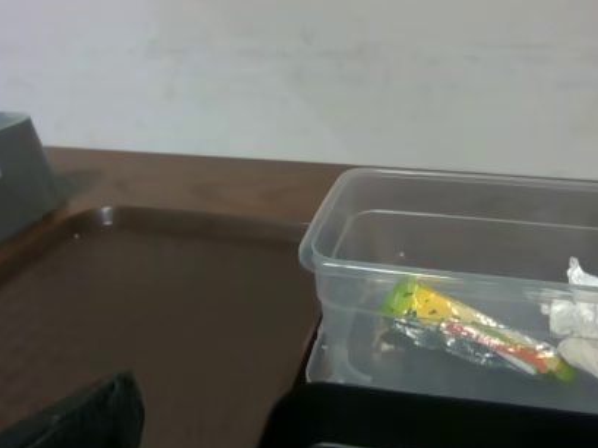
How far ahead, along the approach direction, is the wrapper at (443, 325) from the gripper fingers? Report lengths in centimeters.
16.3 centimeters
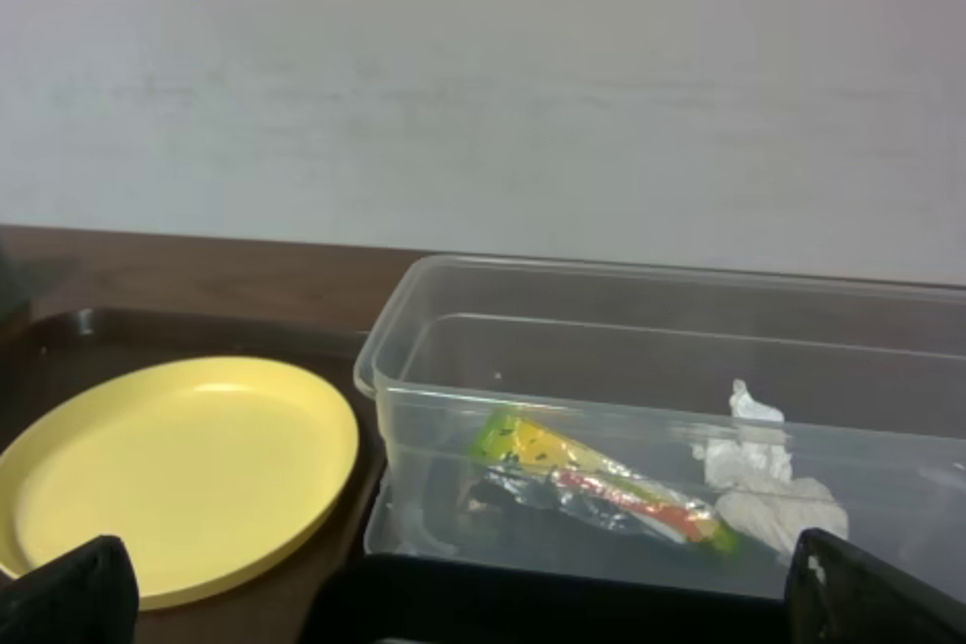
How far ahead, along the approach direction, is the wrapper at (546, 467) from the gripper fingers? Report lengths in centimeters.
16.1 centimeters
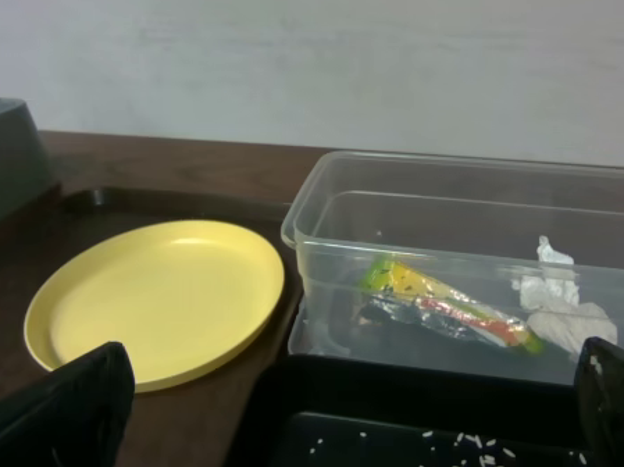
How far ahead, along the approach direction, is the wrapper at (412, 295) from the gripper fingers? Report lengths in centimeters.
16.0 centimeters
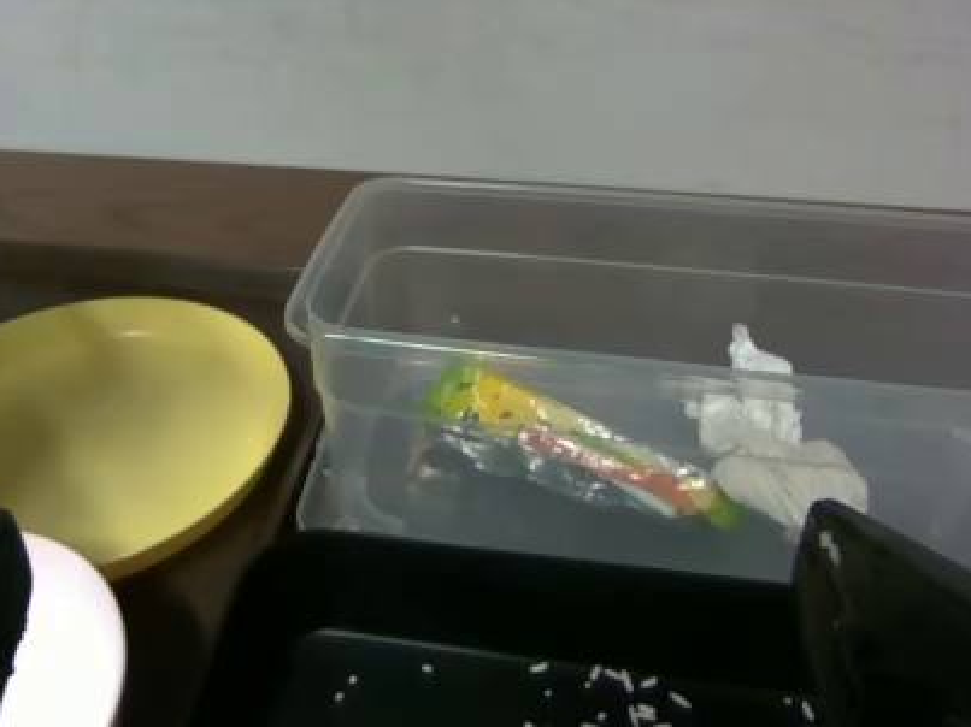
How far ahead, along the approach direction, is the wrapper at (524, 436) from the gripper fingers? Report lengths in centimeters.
16.3 centimeters
